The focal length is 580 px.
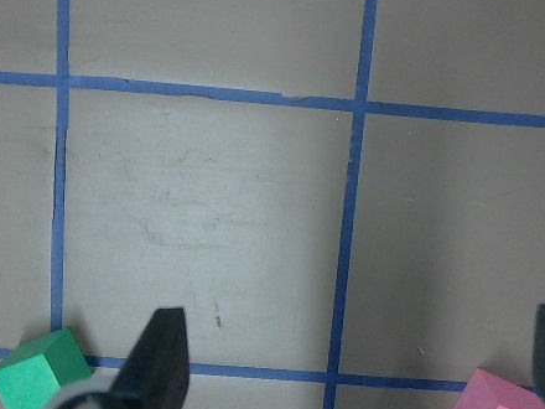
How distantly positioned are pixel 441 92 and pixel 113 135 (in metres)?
0.268

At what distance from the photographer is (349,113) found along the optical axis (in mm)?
464

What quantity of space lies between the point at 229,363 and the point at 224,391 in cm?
2.6

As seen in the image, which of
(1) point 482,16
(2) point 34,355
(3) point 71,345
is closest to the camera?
(1) point 482,16

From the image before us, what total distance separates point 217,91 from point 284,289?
0.175 metres

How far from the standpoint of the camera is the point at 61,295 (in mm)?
510

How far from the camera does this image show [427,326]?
0.498 m

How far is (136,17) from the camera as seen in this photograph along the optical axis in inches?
18.06

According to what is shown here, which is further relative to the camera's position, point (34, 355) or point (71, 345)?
point (71, 345)

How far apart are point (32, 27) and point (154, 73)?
0.328ft

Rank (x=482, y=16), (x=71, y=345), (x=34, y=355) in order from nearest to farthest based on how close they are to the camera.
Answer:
(x=482, y=16)
(x=34, y=355)
(x=71, y=345)

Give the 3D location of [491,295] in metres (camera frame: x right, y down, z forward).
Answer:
(0.188, 0.079, 0.489)

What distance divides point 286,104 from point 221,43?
70mm

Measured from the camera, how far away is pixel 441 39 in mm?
448

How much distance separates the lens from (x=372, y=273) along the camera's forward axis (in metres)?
0.491

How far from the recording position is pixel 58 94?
47.4cm

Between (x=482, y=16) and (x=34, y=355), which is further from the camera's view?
(x=34, y=355)

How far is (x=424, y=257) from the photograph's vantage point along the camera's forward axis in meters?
0.486

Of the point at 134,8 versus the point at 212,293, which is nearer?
the point at 134,8

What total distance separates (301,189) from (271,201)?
2.7 centimetres

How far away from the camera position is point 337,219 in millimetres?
483

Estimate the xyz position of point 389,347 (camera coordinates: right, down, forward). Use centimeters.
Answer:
(10.2, 12.4, 50.4)

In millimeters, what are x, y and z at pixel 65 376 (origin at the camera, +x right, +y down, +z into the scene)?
(-165, 137, 484)
